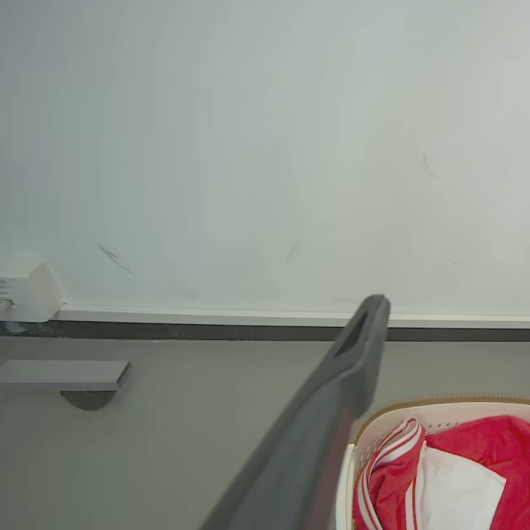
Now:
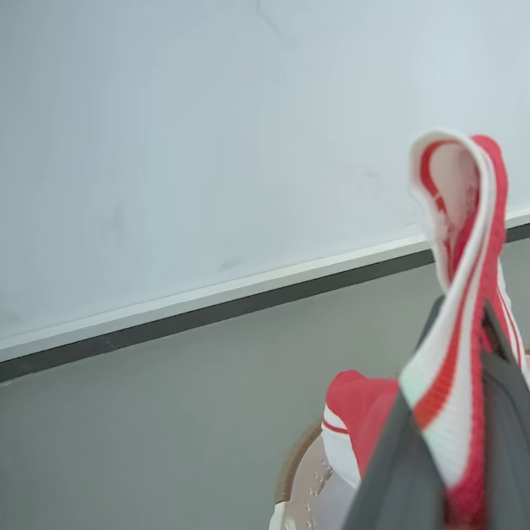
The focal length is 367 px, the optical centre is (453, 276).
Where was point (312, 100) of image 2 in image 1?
[433, 210]
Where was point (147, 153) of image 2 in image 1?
[330, 217]
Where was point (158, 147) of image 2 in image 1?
[337, 216]
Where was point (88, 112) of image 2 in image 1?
[312, 188]
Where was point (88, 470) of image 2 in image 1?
[194, 415]
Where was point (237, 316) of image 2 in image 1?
[325, 340]
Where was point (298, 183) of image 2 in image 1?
[405, 257]
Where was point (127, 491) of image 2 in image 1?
[217, 437]
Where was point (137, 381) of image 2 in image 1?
[245, 365]
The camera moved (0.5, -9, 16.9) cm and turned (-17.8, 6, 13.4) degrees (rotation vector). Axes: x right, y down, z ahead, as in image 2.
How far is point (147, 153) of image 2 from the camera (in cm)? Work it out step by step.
Match in image 1: (330, 217)
Lens distortion: too large to triangulate
Depth by eye ≈ 34.3 cm
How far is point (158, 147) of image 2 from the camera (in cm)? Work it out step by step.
Match in image 1: (337, 216)
Lens distortion: too large to triangulate
Depth by eye ≈ 34.4 cm
